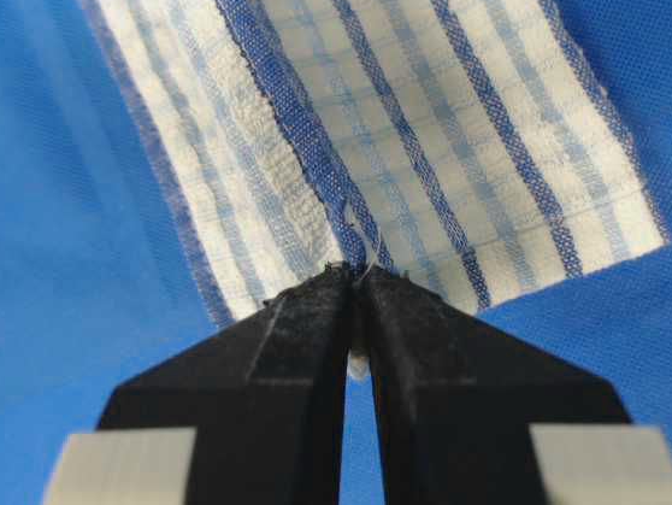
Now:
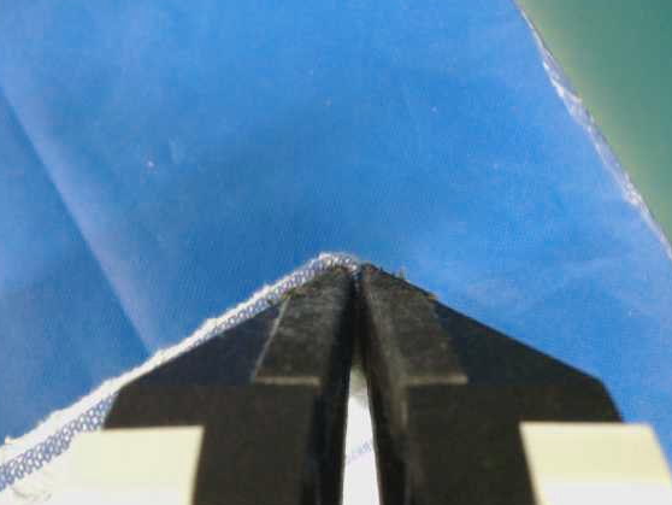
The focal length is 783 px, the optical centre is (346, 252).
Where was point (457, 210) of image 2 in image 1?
out of view
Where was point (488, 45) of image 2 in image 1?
out of view
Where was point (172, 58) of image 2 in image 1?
out of view
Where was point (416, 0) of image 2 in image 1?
out of view
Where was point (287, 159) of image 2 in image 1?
out of view
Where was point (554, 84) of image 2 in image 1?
out of view
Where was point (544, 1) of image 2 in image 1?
out of view
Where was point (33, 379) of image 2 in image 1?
out of view
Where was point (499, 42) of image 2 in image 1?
out of view
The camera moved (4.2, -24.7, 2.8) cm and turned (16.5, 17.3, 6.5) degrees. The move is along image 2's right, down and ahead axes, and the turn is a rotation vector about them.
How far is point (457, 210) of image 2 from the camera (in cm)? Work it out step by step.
Same point in image 1: out of view, so can't triangulate
Depth by eye ≈ 27.7 cm
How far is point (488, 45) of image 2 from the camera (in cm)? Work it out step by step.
Same point in image 1: out of view, so can't triangulate
Depth by eye ≈ 29.0 cm
